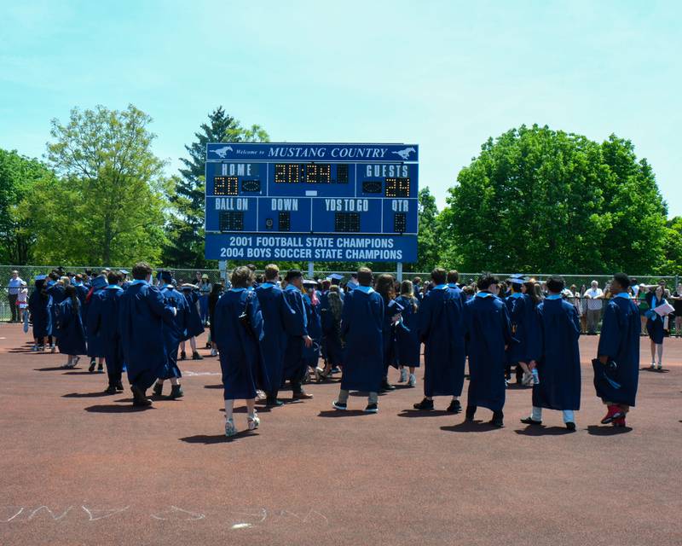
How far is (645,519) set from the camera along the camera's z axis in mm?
5941

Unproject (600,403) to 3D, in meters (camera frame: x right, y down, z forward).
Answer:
(3.78, 1.91, 12.26)

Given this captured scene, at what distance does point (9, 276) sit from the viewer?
1330 inches

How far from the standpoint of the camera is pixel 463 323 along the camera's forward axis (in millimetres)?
11758

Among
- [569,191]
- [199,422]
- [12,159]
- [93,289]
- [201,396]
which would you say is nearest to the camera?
[199,422]

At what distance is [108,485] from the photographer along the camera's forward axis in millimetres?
6734

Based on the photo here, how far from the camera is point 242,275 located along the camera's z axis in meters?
9.57

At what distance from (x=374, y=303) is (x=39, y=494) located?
586cm

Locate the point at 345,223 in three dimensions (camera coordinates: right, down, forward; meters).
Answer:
(0.17, -1.80, 30.42)

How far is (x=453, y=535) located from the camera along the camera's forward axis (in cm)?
549

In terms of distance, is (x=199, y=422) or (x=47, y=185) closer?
(x=199, y=422)

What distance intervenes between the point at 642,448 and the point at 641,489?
200 centimetres

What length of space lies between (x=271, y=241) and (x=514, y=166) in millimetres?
26483

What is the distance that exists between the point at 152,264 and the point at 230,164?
3135cm

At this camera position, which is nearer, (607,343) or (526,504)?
(526,504)

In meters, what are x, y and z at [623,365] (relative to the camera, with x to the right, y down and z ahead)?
(3.47, 1.14, 10.32)

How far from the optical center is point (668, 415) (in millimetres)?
11148

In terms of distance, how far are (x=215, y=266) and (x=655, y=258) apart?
107 ft

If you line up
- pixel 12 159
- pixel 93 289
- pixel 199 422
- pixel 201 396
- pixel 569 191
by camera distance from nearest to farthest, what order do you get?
1. pixel 199 422
2. pixel 201 396
3. pixel 93 289
4. pixel 569 191
5. pixel 12 159

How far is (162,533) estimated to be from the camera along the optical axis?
546 centimetres

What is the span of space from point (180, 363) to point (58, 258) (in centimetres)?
4186

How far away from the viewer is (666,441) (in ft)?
30.1

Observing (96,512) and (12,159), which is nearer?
(96,512)
